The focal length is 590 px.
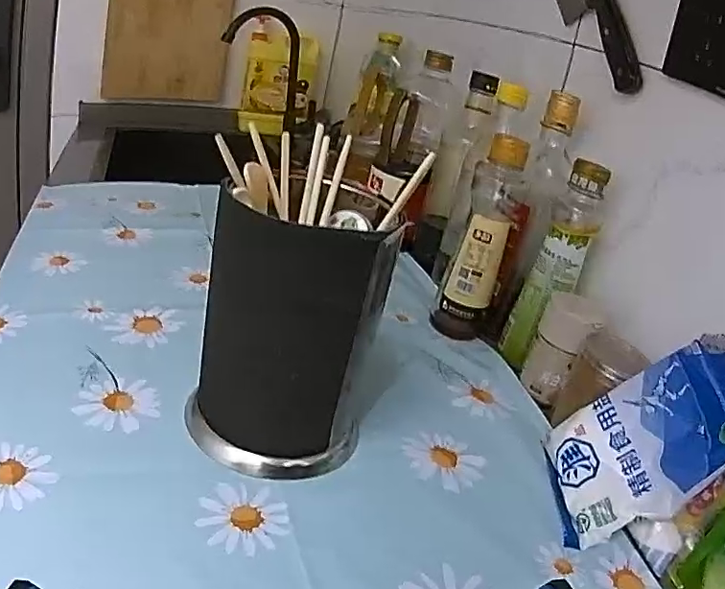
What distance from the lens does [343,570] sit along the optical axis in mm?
298

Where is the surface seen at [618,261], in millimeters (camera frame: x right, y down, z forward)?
(232, -39, 506)

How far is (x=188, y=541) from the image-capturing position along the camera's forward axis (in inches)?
11.40

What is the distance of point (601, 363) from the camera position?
42.8 cm

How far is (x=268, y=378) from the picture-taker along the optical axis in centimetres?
32.9

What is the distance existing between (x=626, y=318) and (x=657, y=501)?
18.3 cm

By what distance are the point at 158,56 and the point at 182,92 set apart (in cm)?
9.8

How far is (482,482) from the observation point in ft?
1.287

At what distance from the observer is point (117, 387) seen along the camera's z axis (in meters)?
0.394

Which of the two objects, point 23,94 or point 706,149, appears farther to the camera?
point 23,94

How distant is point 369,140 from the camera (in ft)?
2.615

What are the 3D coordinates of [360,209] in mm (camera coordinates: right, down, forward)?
(-1, -55, 378)

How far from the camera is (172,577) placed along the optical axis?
10.48 inches

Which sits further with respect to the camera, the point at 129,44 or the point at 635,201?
the point at 129,44

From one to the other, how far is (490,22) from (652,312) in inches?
17.27

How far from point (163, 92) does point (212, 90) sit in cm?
10.3

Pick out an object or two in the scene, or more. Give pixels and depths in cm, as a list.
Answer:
- tall black cylindrical utensil holder [292,339]: 31.7 cm
